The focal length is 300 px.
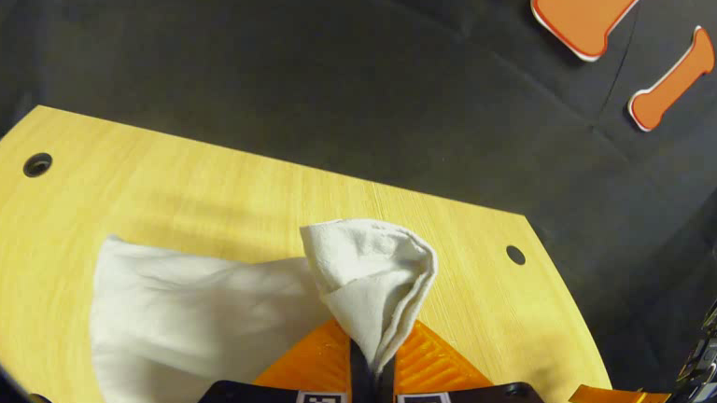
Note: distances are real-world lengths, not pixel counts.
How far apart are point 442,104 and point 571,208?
481 mm

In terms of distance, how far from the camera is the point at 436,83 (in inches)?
12.06

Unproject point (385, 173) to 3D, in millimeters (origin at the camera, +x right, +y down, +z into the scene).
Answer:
(38, -46, 426)

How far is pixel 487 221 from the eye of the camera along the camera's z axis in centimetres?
50.9

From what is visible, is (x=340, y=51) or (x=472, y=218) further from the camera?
(x=472, y=218)

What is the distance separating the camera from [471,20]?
24.2 centimetres

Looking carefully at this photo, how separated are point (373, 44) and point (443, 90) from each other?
0.10m

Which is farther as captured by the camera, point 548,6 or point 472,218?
point 472,218

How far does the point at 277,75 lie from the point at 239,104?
0.204 feet

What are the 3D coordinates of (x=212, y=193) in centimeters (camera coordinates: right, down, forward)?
(-19.1, -0.9, 35.7)

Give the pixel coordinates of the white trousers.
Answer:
[189, 324]

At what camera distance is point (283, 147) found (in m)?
0.37

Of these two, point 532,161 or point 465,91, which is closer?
point 465,91

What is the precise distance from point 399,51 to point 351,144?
0.15m

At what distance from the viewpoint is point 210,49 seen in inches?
9.66

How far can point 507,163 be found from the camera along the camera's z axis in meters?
0.43

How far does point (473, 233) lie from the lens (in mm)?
480

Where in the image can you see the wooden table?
(171, 196)

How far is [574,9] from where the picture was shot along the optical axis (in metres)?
0.21
